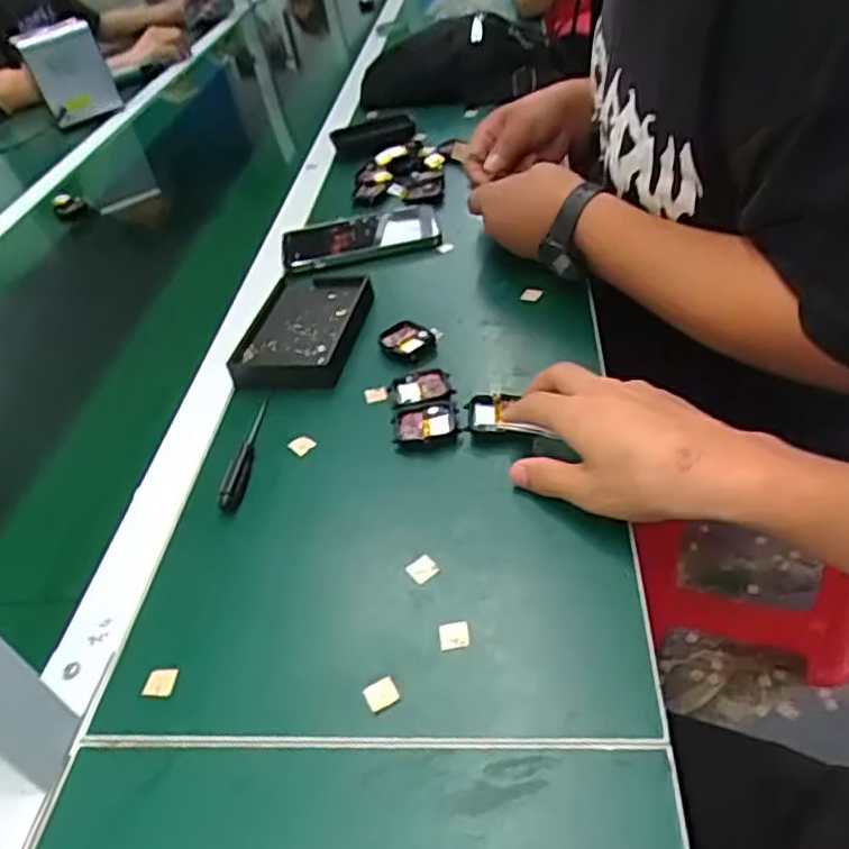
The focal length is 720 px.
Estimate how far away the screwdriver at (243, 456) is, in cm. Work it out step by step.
Edges: (264, 399), (226, 513)
True size across the view ≈ 8.8 cm
Size in the image = √((264 - 226)² + (513 - 399)²) = 120 px
Distance from the camera = focal length × true size / size in the image = 720 × 8.8 / 120 = 52.8 cm
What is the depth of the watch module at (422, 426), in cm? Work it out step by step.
Edges: (393, 430), (457, 415)
True size across the view ≈ 4.7 cm
Size in the image = √((457 - 393)² + (430 - 415)²) = 66 px
Distance from the camera = focal length × true size / size in the image = 720 × 4.7 / 66 = 51.3 cm
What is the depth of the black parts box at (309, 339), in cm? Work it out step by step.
Edges: (235, 387), (369, 278)
True size across the view ≈ 15.2 cm
Size in the image = √((369 - 235)² + (387 - 278)²) = 173 px
Distance from the camera = focal length × true size / size in the image = 720 × 15.2 / 173 = 63.3 cm
